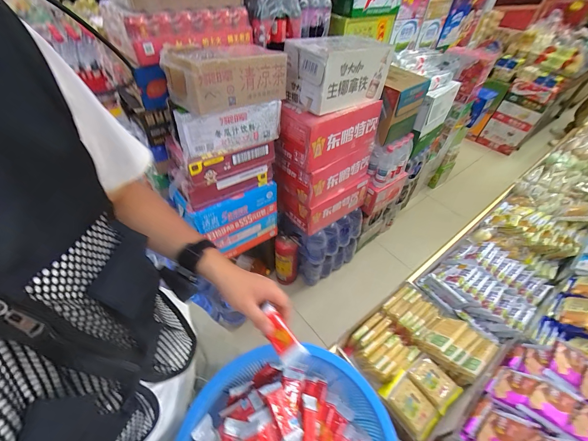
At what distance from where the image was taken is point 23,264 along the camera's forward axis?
18.9cm

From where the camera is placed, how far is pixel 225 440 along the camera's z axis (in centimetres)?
41.2

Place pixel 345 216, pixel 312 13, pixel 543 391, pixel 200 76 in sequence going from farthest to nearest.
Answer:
pixel 345 216
pixel 312 13
pixel 200 76
pixel 543 391

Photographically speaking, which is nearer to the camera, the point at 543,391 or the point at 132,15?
the point at 543,391

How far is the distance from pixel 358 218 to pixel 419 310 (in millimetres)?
813

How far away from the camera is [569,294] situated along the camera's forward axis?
24.78 inches

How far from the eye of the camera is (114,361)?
0.268 m

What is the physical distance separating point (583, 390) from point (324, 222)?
94.1 cm

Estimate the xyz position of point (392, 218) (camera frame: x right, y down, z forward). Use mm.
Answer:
(683, -12, 1805)

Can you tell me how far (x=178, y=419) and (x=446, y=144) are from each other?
7.053 ft

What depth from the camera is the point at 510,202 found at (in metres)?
1.018

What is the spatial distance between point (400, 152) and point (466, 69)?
2.714 feet

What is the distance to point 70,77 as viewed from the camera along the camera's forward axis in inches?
10.06

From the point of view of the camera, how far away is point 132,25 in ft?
2.326

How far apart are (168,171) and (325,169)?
600mm

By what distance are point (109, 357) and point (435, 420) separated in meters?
0.603

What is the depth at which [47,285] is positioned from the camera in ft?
0.677

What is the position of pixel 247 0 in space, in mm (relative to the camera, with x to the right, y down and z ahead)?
(-164, -777, 918)

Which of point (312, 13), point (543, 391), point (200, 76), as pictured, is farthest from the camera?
point (312, 13)

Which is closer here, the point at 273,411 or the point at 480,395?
the point at 273,411

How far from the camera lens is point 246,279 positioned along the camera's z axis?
16.35 inches

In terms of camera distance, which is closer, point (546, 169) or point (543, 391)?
point (543, 391)

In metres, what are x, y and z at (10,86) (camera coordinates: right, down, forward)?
(-0.220, -0.103, 0.202)
